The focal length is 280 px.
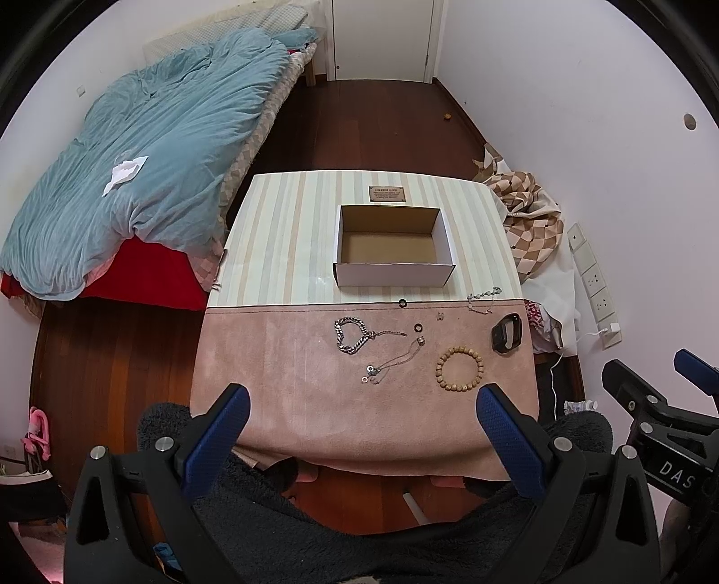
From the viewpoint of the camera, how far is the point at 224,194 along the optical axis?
0.58 m

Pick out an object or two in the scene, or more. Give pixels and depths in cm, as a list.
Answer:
- pale striped cover (283, 234): 50.1 cm
- pink suede-like cloth (279, 387): 38.2 cm

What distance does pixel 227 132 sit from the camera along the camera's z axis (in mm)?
518

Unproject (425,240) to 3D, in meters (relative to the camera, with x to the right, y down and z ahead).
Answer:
(0.120, -0.121, 0.496)

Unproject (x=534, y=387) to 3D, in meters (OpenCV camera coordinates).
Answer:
(0.288, 0.137, 0.381)

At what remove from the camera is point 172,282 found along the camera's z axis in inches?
23.52

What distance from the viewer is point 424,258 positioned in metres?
0.48

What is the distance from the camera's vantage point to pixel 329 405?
0.37 meters

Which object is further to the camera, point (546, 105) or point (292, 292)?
point (546, 105)

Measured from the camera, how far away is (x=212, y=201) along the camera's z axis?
19.54 inches

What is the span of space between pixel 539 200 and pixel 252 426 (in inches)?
45.45

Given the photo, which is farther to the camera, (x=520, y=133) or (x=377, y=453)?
(x=520, y=133)

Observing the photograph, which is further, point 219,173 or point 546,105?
point 546,105

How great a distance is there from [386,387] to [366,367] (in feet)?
0.14

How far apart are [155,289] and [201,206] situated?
35.8 cm

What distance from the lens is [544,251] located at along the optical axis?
0.76 metres

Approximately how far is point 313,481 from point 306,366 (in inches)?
20.34

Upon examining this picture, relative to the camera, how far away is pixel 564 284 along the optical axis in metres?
0.76
